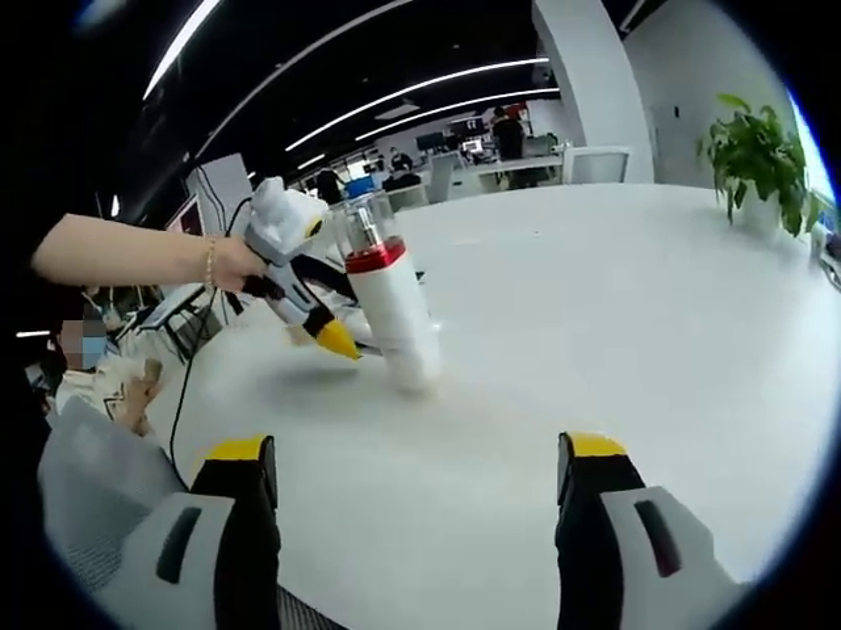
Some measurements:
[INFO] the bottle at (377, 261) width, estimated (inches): 1.8
